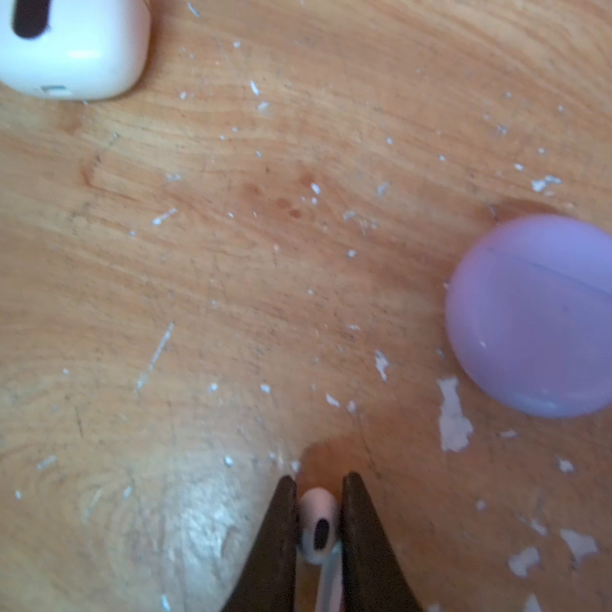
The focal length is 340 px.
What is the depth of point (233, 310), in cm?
11.1
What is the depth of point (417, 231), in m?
0.110
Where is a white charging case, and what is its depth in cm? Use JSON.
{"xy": [69, 49], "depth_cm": 10.5}
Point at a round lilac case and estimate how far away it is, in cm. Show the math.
Pixel: (552, 302)
Edges: (523, 412), (578, 221)
Size in the image = sqrt((578 - 523)^2 + (412 - 221)^2) = 199 px
Actual size ≈ 4.8 cm
Depth = focal length * actual size / size in the image = 340 * 4.8 / 199 = 8.2 cm
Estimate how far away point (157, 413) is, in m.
0.107
